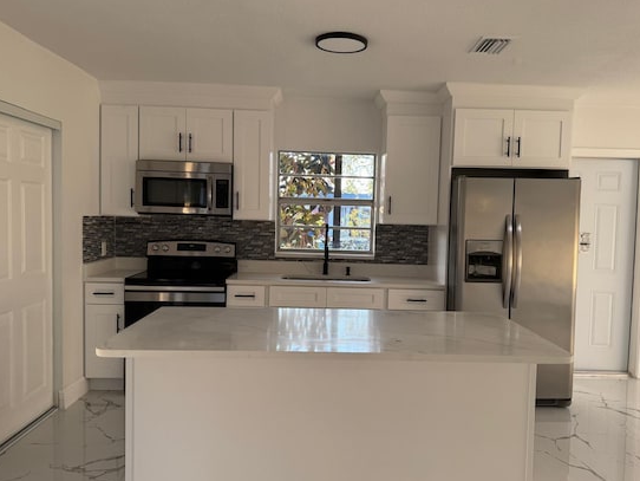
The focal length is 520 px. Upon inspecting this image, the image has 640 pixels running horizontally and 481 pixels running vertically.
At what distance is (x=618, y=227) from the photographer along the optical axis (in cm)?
446

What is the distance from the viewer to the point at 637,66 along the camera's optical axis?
3233 millimetres

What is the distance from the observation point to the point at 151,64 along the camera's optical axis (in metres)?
3.53

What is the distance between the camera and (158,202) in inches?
162

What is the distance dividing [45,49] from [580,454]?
4071 millimetres

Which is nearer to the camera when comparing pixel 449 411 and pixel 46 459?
pixel 449 411

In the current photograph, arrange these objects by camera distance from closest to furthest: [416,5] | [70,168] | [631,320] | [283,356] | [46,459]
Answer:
[283,356]
[416,5]
[46,459]
[70,168]
[631,320]

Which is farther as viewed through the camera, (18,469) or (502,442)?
(18,469)

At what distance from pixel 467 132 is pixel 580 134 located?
1172 mm

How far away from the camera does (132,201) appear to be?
416cm

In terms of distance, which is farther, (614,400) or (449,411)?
(614,400)

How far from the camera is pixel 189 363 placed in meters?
2.07

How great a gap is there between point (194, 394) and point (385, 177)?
8.58ft

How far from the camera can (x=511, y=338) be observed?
7.14ft

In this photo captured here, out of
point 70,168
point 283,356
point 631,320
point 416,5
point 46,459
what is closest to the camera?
point 283,356

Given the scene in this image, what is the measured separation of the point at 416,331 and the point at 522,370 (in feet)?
1.49

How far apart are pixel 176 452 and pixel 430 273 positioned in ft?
9.47

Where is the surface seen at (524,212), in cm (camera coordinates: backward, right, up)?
(-366, 145, 20)

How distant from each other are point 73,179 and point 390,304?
2462 millimetres

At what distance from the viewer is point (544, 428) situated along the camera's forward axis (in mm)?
3450

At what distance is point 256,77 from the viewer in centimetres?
380

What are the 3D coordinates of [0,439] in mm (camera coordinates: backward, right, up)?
(-3030, -1823, -1133)

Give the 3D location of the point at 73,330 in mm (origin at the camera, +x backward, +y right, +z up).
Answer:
(-3757, -1748, -638)
